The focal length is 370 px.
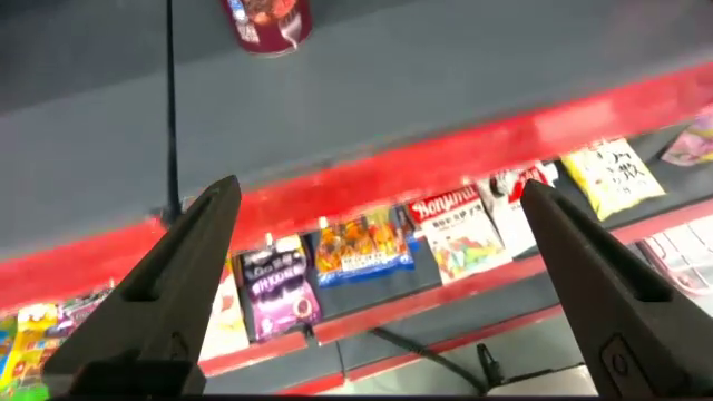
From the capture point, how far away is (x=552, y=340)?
1.010 m

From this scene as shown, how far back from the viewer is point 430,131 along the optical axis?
9.28 inches

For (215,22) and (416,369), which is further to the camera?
(416,369)

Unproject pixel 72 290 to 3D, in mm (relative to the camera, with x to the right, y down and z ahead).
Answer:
(-194, 56, 250)

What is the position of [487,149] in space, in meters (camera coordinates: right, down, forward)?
(0.090, -0.040, 0.245)

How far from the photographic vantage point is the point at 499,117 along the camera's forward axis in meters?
0.238

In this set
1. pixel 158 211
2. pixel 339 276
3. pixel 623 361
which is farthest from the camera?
pixel 339 276

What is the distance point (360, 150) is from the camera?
0.765 feet

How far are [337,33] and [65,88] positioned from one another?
232mm

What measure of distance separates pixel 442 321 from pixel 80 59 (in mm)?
902

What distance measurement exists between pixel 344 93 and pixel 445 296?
1.484 feet

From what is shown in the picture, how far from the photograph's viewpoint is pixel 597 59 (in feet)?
0.825

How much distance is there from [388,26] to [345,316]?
442 mm

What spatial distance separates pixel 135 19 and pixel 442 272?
20.62 inches

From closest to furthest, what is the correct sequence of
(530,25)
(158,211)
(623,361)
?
(623,361) < (158,211) < (530,25)

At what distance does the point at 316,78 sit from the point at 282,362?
0.836 metres

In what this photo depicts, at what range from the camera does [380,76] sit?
265 mm

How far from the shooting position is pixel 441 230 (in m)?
0.607

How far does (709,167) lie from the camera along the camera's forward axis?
0.663 metres

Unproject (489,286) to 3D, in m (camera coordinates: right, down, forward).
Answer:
(0.235, 0.137, 0.633)

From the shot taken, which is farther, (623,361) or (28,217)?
(28,217)

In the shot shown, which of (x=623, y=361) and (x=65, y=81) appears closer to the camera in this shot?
(x=623, y=361)

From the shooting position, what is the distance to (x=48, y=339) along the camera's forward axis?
0.601 meters
